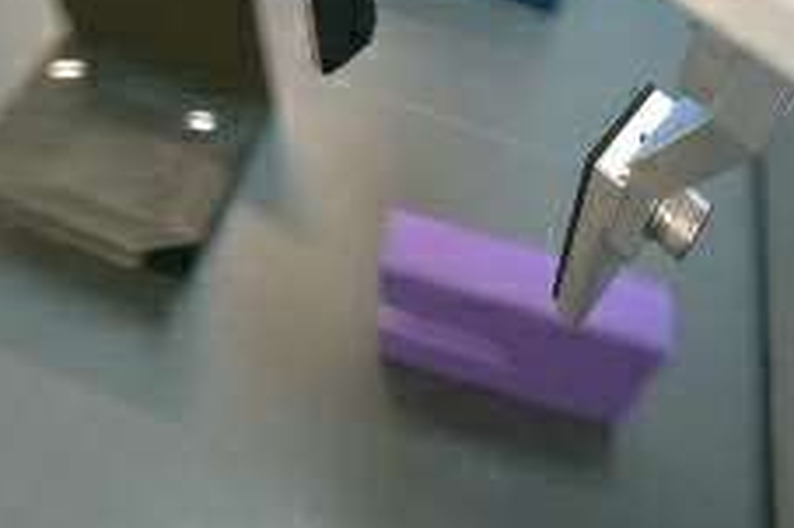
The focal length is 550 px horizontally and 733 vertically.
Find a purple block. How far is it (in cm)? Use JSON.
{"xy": [470, 305], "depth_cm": 18.9}
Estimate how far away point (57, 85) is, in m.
0.27
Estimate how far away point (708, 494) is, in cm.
21.3
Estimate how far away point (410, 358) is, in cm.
22.5
